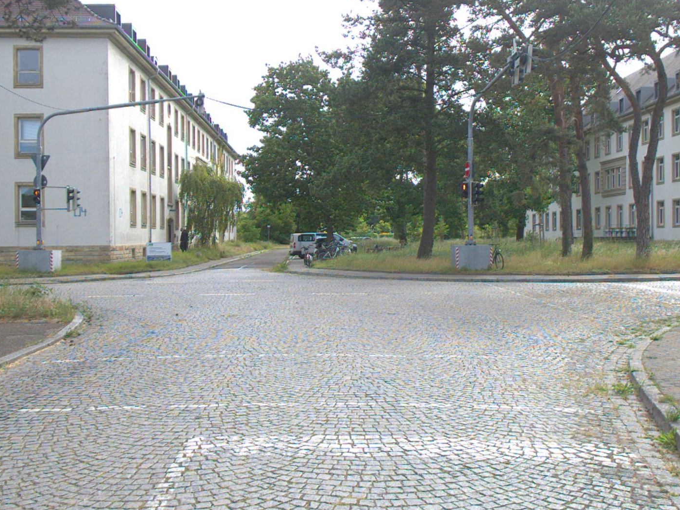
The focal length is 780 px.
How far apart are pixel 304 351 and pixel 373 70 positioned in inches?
1060

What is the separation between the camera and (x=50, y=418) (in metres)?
6.85

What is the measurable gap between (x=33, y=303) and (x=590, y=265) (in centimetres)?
2182

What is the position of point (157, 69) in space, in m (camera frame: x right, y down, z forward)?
(-13.80, -13.38, 59.09)

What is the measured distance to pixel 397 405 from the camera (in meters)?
7.05

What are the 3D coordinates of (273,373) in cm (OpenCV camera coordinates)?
(-74, 126, 881)

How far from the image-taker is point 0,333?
12.3 metres

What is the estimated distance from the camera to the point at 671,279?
2713 cm

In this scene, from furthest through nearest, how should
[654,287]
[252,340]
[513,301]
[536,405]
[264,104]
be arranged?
[264,104] → [654,287] → [513,301] → [252,340] → [536,405]

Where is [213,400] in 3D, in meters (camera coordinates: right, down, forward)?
(-1.19, 1.30, 7.39)

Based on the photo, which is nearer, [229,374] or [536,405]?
[536,405]

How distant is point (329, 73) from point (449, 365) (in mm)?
45368

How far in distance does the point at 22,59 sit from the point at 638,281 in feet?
108

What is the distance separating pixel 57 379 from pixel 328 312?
25.2 ft

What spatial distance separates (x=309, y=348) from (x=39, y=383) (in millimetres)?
3514

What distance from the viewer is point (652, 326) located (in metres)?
13.8

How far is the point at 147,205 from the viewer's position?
50.7 m

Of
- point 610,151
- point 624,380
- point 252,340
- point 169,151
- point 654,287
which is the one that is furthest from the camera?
point 610,151

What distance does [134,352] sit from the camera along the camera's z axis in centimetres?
1060

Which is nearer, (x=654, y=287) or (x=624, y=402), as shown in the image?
(x=624, y=402)

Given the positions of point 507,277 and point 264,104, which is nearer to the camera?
point 507,277

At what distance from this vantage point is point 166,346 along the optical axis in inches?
437

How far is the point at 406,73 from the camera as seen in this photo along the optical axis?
37266 mm
